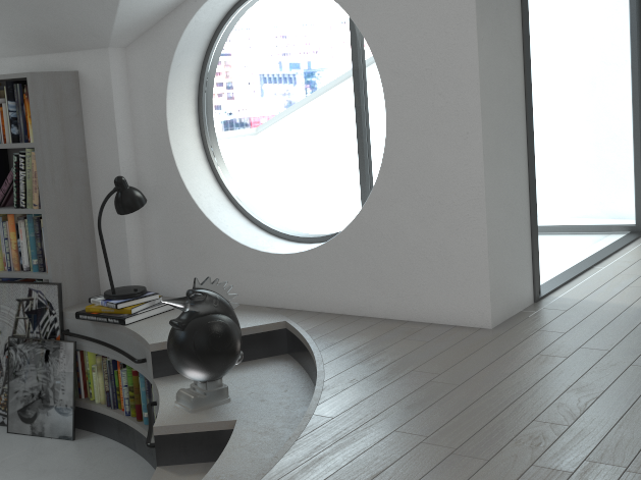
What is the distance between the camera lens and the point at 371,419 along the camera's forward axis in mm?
3232

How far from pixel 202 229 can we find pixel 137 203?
405mm

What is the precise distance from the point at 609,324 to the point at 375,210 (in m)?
1.24

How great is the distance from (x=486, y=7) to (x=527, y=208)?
1058 mm

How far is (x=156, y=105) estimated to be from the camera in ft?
17.1

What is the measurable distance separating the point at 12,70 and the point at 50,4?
867 mm

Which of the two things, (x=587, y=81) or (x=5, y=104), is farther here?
(x=587, y=81)

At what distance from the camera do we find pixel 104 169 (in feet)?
17.6

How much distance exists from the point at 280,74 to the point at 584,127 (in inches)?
495

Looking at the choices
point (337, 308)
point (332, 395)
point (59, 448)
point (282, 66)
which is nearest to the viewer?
point (332, 395)

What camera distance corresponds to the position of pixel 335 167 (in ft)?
81.1

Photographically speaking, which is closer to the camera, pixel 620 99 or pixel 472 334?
pixel 472 334

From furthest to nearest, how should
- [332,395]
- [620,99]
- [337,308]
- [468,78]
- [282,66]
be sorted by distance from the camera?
[282,66] → [620,99] → [337,308] → [468,78] → [332,395]

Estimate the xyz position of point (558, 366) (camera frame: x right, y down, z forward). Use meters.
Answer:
(0.96, 0.51, 3.62)

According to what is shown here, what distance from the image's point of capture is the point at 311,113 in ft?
81.2

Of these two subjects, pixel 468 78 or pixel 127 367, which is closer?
pixel 468 78

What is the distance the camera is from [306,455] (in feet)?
9.74

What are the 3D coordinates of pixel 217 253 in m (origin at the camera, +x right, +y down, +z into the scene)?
(-0.58, 0.07, 5.15)

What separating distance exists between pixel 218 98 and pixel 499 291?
102 ft

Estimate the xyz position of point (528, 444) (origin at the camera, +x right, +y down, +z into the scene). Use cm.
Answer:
(67, 65, 289)

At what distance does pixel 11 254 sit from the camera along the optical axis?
5.48 metres

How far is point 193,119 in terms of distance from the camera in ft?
17.6

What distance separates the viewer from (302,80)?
1372 inches
